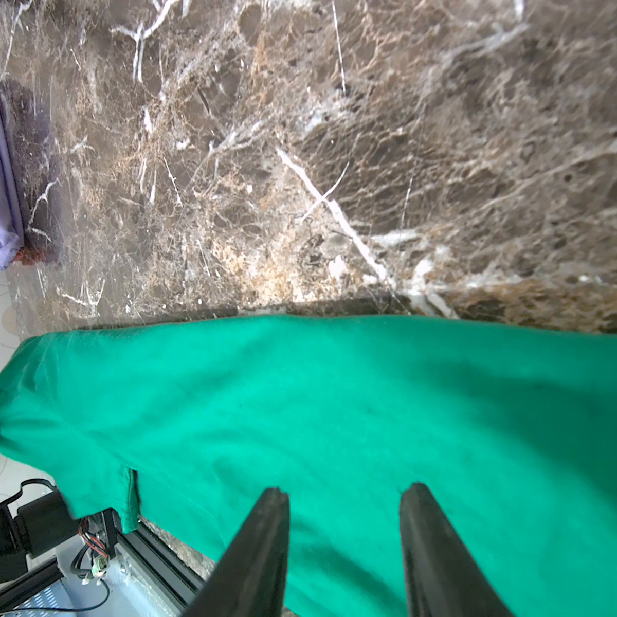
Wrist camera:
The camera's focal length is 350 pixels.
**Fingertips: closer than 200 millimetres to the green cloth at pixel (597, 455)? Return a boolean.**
true

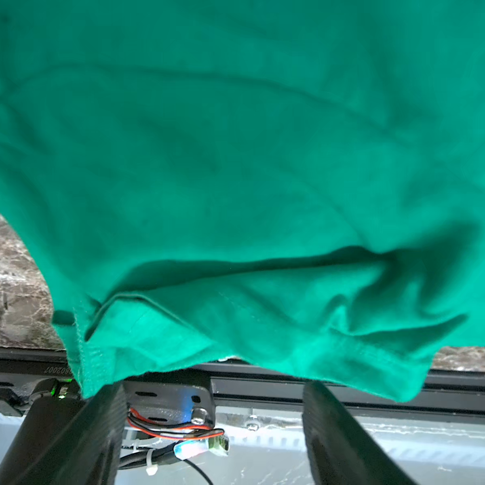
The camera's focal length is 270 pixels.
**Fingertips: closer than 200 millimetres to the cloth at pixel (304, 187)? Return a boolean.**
true

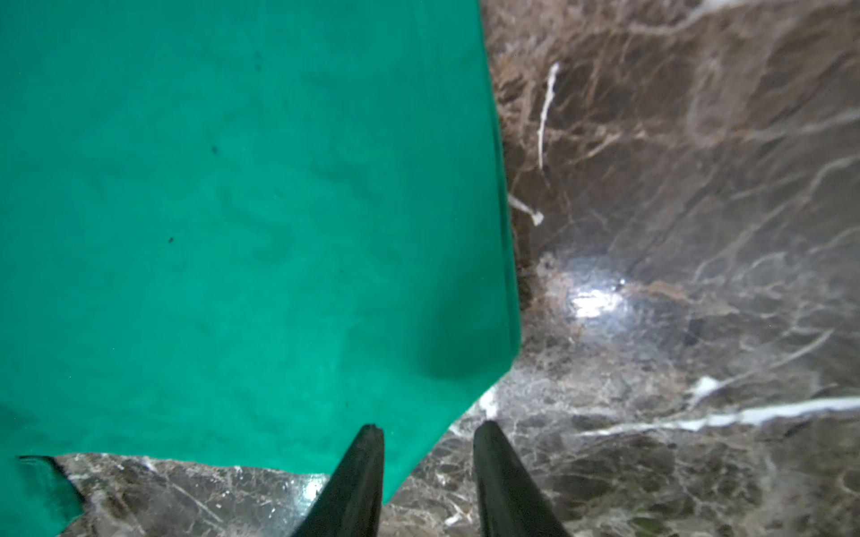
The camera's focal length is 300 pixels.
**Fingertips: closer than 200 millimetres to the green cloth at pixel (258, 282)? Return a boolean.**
true

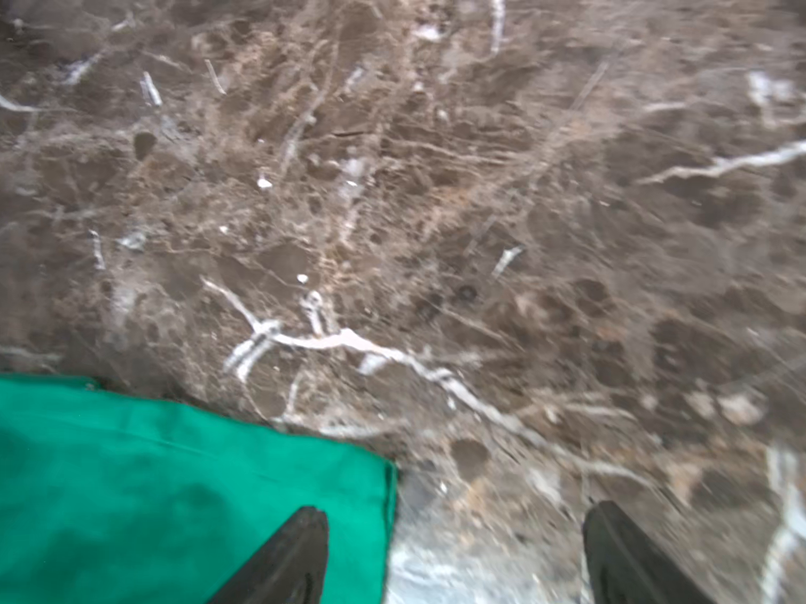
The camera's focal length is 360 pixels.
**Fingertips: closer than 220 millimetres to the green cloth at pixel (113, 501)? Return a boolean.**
true

